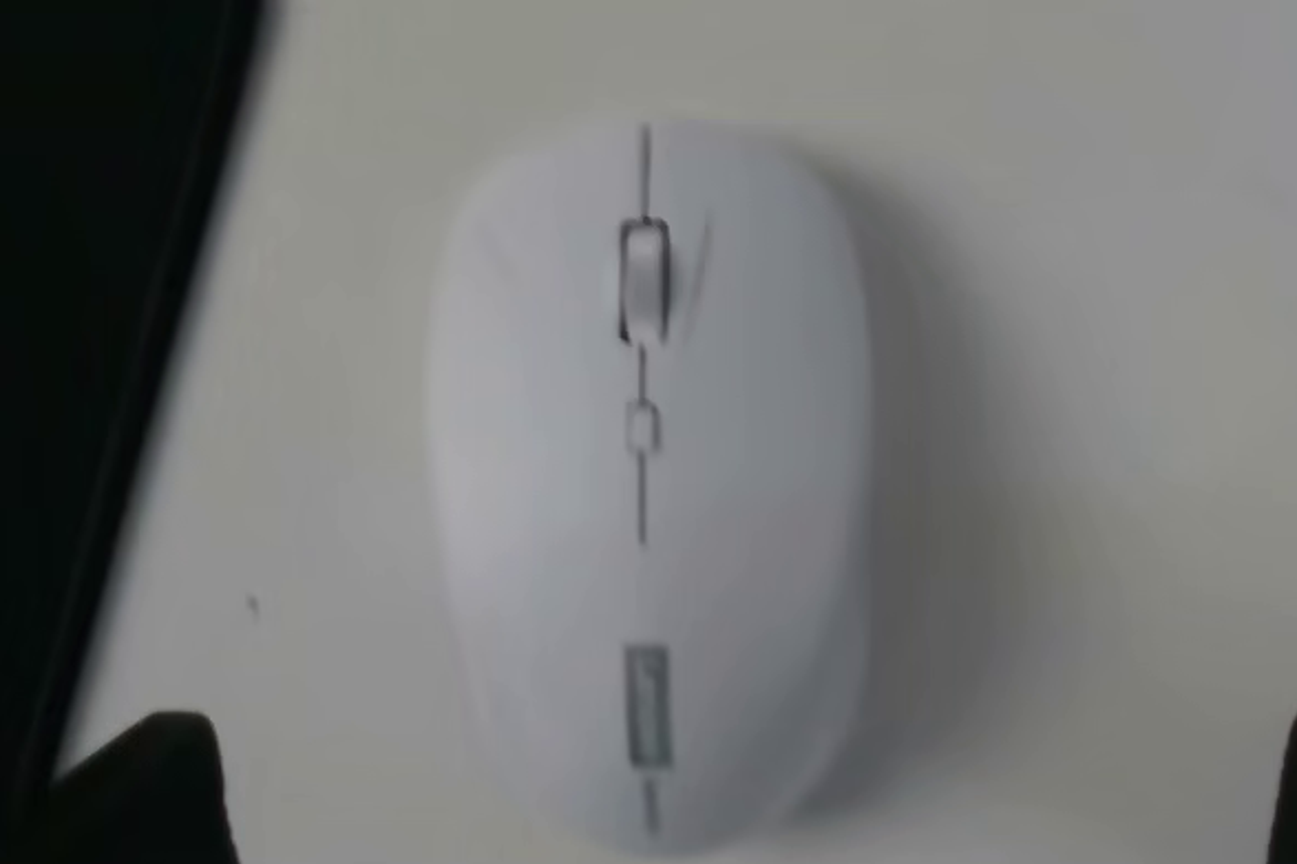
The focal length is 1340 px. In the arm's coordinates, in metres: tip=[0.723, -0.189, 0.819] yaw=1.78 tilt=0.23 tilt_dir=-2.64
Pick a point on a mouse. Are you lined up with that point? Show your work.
Mouse: pixel (688, 622)
Where the gripper would land: (744, 530)
Gap right in the image ≈ -0.008 m
Gap up in the image ≈ -0.013 m
Image right, in the arm's axes = (cos(yaw), sin(yaw)) = (cos(1.78), sin(1.78)) = (-0.208, 0.978)
Image up, in the arm's axes = (-sin(yaw), cos(yaw)) = (-0.978, -0.208)
Move = gap right * image right + gap up * image up = -0.008 * (-0.208, 0.978) + (-0.013) * (-0.978, -0.208) = (0.014, -0.005) m
New position = tip + move = (0.723, -0.189) + (0.014, -0.005) = (0.737, -0.194) m
Distance to move = sqrt(0.014^2 + (-0.005)^2) = 0.015 m
Lined up (within 0.02 m)? 0.015 < 0.02, so yes
